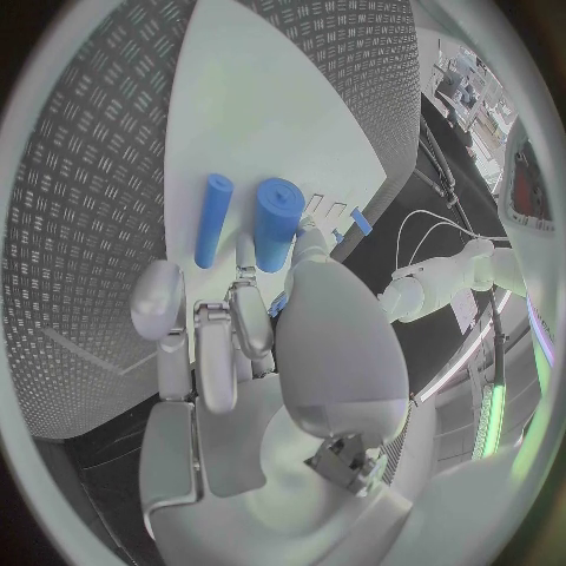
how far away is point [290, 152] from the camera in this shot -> 3.8 inches
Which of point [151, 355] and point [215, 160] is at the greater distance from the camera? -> point [151, 355]
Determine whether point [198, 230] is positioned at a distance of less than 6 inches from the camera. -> yep
